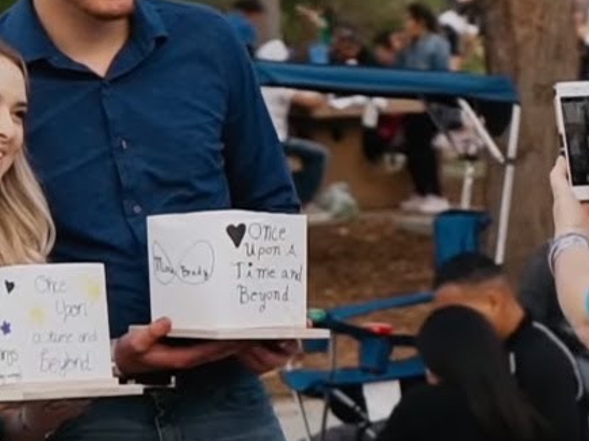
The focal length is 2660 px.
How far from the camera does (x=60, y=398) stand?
3661mm

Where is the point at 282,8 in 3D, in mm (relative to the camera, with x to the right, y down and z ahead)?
(-142, -2475, 31035)

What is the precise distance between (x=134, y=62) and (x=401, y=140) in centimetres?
2004

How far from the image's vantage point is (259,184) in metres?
4.33

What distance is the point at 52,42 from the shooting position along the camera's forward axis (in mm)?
4188

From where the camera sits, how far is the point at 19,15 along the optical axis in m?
4.26

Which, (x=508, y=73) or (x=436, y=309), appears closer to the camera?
(x=436, y=309)

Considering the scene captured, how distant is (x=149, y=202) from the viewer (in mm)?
4127

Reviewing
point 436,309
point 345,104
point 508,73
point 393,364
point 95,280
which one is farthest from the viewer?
point 345,104

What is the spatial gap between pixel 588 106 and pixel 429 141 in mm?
19393

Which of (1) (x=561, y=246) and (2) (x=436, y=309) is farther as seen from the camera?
(2) (x=436, y=309)

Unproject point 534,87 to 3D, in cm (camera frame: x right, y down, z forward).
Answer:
(139, -77, 1545)

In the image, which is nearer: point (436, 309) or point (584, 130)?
point (584, 130)

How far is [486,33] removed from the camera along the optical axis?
15491 millimetres

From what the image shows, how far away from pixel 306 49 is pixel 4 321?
2408cm

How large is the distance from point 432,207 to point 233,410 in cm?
1877

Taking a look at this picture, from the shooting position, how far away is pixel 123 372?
156 inches

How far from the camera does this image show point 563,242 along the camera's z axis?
3807 mm

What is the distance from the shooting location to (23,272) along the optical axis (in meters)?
3.63

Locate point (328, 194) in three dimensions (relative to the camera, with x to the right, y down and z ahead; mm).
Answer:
(290, -226, 22784)

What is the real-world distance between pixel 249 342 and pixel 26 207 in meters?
0.39

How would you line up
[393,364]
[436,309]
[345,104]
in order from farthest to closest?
[345,104], [393,364], [436,309]

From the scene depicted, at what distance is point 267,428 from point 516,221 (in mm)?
11396
